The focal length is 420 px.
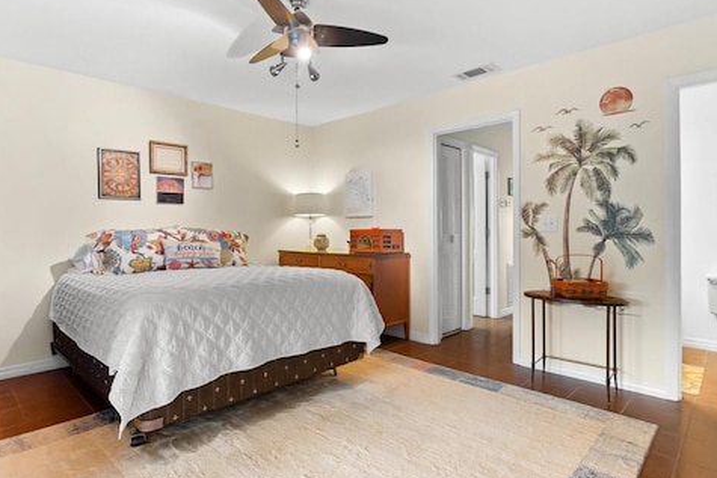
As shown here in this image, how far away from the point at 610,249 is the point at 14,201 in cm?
449

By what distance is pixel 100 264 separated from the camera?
3300 millimetres

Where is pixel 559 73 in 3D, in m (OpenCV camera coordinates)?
(1.55, -1.28, 3.18)

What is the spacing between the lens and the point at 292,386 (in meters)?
2.95

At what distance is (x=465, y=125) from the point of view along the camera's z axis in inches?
149

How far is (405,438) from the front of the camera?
2218 millimetres

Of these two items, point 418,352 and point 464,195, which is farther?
point 464,195

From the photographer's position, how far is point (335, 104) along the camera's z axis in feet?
14.2

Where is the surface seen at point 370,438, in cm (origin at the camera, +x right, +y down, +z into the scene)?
(6, 104, 222)

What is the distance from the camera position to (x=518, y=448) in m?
2.11

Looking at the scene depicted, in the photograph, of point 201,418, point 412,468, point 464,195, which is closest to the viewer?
point 412,468

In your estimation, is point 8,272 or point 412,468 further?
point 8,272

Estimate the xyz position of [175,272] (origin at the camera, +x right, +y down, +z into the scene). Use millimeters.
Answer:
(-1414, 253, 3246)

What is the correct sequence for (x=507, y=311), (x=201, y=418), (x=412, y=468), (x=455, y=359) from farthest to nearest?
1. (x=507, y=311)
2. (x=455, y=359)
3. (x=201, y=418)
4. (x=412, y=468)

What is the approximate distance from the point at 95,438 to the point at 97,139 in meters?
2.52

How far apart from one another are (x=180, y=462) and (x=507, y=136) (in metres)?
4.89

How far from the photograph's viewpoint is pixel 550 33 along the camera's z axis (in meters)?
2.77

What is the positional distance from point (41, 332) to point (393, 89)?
363 cm

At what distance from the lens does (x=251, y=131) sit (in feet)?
15.4

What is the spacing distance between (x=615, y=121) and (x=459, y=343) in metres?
2.35

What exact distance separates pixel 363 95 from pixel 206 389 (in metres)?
2.99

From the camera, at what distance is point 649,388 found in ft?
9.32

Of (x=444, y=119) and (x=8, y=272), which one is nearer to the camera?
(x=8, y=272)
